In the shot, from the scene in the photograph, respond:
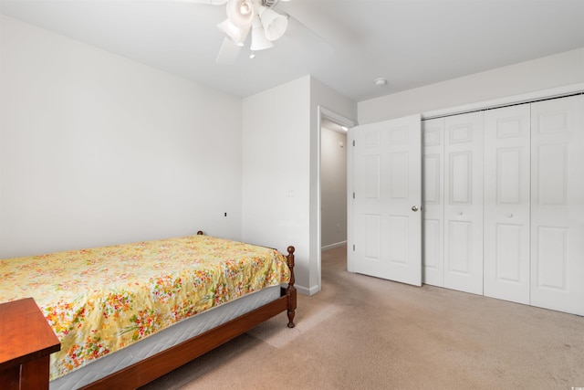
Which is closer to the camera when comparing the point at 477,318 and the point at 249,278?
the point at 249,278

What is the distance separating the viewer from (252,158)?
357 centimetres

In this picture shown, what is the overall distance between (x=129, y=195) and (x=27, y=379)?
7.45 ft

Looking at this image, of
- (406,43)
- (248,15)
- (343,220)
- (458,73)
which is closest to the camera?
(248,15)

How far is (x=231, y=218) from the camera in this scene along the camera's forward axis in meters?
3.56

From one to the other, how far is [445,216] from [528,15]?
200 centimetres

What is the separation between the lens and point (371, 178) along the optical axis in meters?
3.60

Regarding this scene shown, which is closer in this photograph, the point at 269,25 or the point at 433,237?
the point at 269,25

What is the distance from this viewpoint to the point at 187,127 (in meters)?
3.07

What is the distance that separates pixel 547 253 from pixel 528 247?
0.48 ft

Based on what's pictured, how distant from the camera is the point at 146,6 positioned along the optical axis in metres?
1.86

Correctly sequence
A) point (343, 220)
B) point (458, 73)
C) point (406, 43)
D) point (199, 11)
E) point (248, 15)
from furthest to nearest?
point (343, 220), point (458, 73), point (406, 43), point (199, 11), point (248, 15)

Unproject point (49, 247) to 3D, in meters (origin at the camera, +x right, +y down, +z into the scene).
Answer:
(-2.00, 0.43, 2.17)

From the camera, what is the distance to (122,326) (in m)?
1.30

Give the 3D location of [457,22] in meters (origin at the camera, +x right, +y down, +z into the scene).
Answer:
(1.30, -1.36, 2.06)

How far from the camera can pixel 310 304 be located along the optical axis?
271cm

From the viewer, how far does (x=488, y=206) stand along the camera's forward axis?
9.51ft

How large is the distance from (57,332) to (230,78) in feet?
8.96

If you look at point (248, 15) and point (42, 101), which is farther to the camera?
point (42, 101)

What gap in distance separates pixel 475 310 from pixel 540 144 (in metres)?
1.76

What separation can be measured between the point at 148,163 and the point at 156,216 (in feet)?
1.86

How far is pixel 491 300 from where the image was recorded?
2.80m

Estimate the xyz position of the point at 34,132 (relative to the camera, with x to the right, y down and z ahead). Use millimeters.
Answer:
(-2058, -495, 2094)
